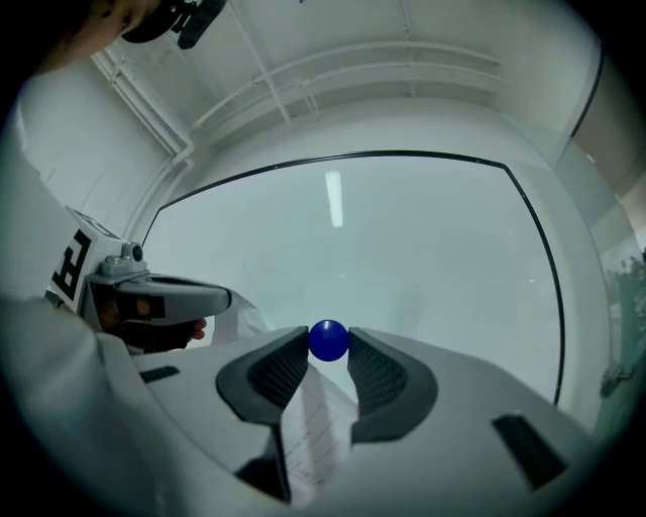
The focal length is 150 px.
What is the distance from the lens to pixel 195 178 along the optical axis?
1519 mm

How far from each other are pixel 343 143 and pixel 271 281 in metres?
1.062

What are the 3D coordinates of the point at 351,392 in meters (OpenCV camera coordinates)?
(0.030, 0.155, 0.138)

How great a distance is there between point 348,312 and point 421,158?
0.324 meters

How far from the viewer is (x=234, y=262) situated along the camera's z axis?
0.777 feet

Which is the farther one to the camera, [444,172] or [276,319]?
[444,172]

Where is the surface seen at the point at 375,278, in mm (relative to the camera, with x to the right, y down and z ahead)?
(63, 28, 182)

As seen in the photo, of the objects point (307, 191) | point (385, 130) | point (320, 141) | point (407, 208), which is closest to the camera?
point (407, 208)

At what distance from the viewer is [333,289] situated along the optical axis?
0.188 m

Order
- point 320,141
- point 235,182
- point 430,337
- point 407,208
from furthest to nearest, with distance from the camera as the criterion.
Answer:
point 320,141 → point 235,182 → point 407,208 → point 430,337

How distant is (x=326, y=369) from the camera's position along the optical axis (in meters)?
0.153

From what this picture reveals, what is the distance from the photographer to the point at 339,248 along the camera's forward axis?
0.207 meters

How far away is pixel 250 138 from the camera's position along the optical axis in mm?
1511

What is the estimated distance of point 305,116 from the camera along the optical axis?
52.39 inches

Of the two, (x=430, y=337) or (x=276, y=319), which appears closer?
(x=430, y=337)

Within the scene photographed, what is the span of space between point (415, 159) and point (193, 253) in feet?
1.661

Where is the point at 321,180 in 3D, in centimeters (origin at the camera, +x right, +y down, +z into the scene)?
(-0.7, -14.2, 26.8)

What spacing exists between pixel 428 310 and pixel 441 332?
0.031 m

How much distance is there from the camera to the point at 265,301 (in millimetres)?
199

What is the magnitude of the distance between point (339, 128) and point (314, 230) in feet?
4.118

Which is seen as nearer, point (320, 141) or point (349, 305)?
point (349, 305)

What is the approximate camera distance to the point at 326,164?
0.937 ft

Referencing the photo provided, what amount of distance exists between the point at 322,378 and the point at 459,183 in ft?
1.238
